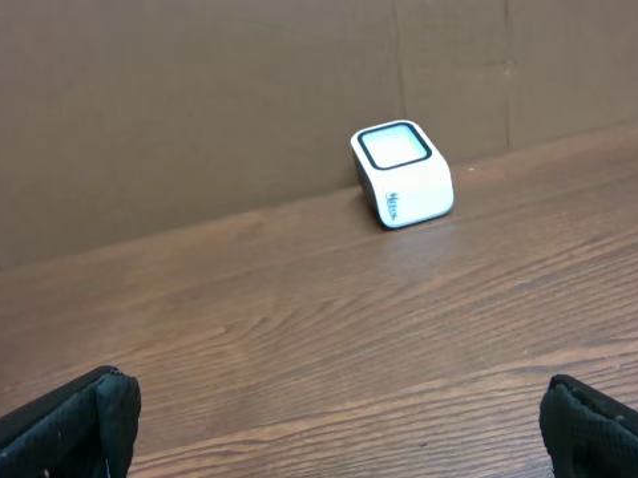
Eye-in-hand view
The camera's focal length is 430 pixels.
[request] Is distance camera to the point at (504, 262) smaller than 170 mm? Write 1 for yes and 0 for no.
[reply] 0
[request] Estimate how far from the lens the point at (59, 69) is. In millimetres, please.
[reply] 552 mm
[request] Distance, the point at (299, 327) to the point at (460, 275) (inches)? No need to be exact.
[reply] 6 in
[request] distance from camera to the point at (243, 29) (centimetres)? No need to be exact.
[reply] 54 cm
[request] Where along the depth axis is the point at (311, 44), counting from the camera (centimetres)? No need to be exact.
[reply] 55 cm
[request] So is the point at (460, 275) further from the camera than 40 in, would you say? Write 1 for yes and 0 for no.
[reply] 0
